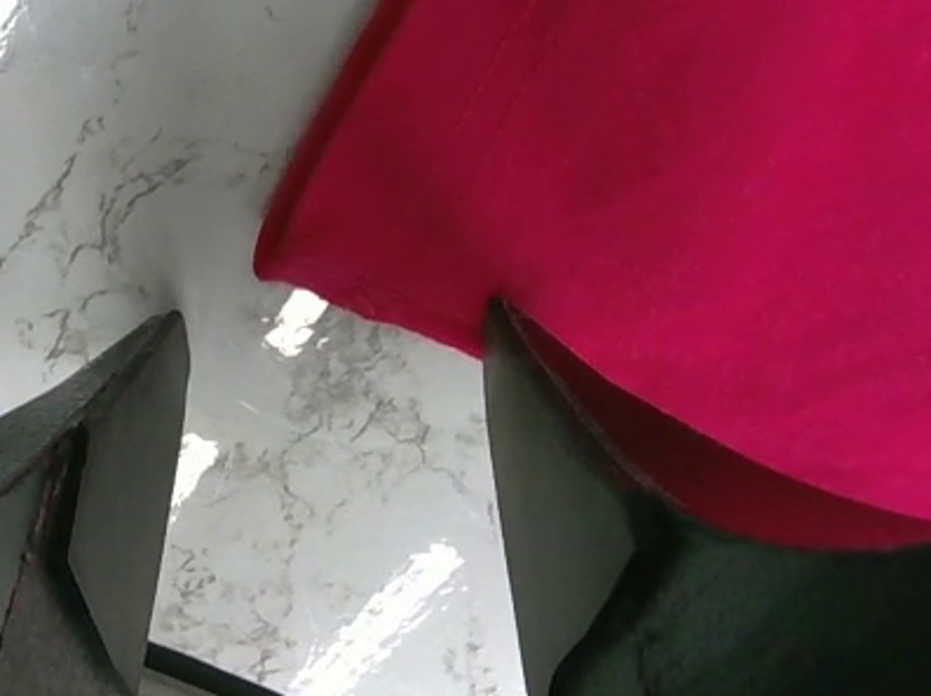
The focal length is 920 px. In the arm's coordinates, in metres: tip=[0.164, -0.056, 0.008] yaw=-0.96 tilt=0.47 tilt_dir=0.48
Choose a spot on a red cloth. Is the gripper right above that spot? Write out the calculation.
Red cloth: at (709, 85)
Going straight down, the gripper lands at: (327, 323)
Offset right in the picture ≈ 0.056 m
Offset up in the picture ≈ 0.040 m
Picture right, in the arm's axes = (cos(yaw), sin(yaw)) = (cos(-0.96), sin(-0.96)) = (0.574, -0.819)
Picture up, in the arm's axes = (-sin(yaw), cos(yaw)) = (0.819, 0.574)
Move = offset right * picture right + offset up * picture up = 0.056 * (0.574, -0.819) + 0.040 * (0.819, 0.574) = (0.065, -0.023) m
Goal = tip + move = (0.164, -0.056) + (0.065, -0.023) = (0.229, -0.079) m
Distance to move = sqrt(0.065^2 + (-0.023)^2) = 0.069 m
Lined up (within 0.02 m)? 0.069 >= 0.02, so no
